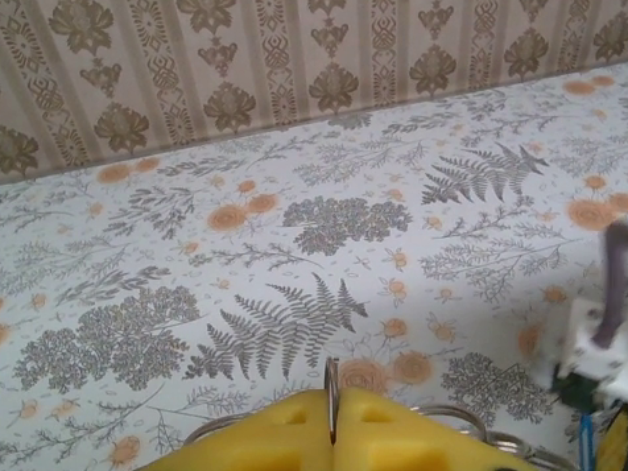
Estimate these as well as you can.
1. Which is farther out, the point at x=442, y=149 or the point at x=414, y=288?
the point at x=442, y=149
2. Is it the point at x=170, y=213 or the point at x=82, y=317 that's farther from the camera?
the point at x=170, y=213
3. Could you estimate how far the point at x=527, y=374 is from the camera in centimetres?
38.1 cm
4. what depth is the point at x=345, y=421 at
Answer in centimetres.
7.7 cm
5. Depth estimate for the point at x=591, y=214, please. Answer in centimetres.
49.8 cm
